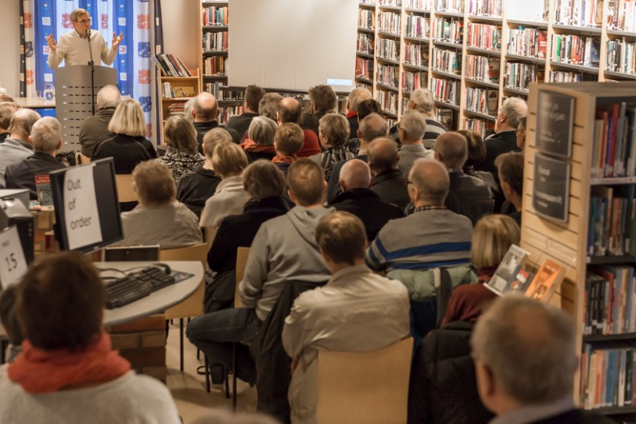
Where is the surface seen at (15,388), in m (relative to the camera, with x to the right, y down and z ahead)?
(-0.67, 0.39, 2.04)

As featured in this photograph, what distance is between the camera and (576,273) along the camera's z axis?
3.46 meters

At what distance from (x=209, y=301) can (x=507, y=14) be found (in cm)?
529

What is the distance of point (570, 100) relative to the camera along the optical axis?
3.42 meters

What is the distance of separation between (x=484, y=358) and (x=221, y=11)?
1061 cm

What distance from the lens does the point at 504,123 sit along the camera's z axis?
6.80 meters

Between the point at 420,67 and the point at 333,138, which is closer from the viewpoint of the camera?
the point at 333,138

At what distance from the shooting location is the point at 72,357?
6.81 feet

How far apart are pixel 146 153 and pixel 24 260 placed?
3.63 meters

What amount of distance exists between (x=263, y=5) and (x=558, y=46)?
4.25 m

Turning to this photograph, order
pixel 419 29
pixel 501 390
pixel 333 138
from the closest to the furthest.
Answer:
pixel 501 390, pixel 333 138, pixel 419 29

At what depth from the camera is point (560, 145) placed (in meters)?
3.49

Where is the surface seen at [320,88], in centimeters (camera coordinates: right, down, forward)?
(2, -112, 840)

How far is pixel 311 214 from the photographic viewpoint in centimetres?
419

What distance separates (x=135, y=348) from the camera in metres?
4.26

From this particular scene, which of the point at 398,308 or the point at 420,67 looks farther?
the point at 420,67

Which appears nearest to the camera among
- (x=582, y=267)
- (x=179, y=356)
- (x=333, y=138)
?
(x=582, y=267)

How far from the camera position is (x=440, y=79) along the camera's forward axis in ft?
34.7

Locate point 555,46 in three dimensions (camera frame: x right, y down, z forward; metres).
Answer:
(2.05, -1.43, 7.99)

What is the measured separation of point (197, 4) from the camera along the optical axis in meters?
11.9

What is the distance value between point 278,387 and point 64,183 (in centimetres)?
125

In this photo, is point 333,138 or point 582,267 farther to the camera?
point 333,138

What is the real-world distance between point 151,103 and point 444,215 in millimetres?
8631
